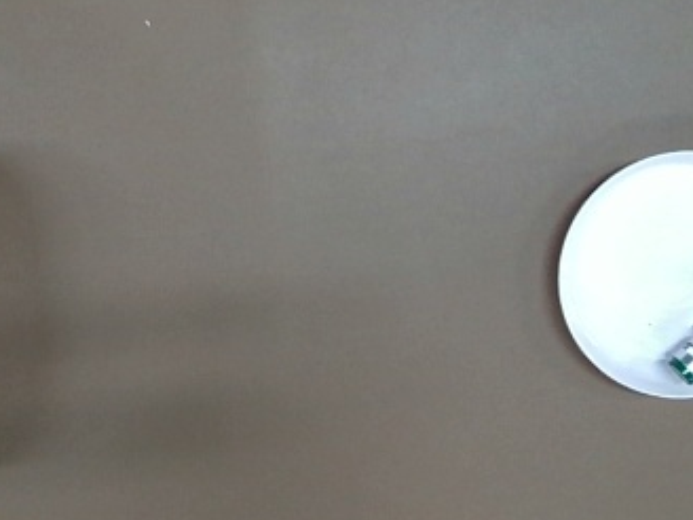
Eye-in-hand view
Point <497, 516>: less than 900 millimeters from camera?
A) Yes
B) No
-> A
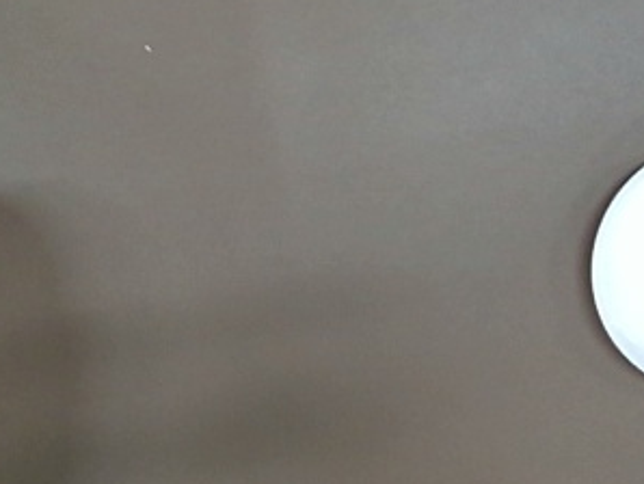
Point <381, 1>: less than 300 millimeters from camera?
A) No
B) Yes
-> A
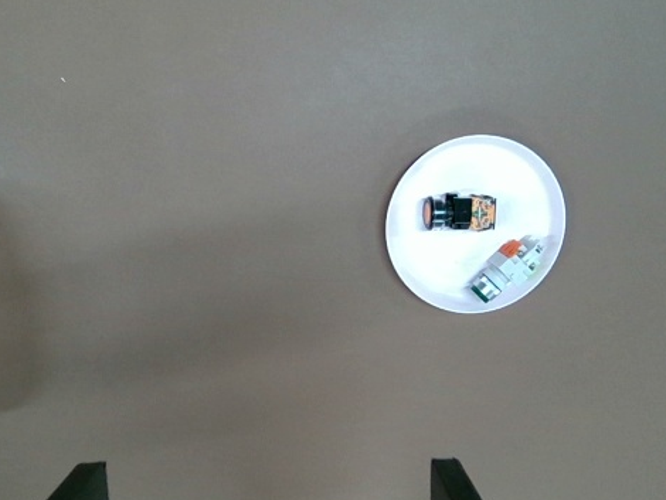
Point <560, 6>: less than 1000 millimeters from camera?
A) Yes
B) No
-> A
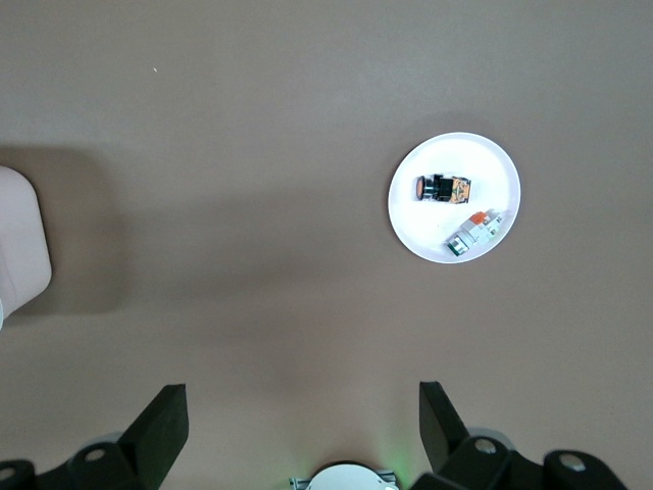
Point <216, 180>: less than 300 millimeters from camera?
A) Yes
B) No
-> B
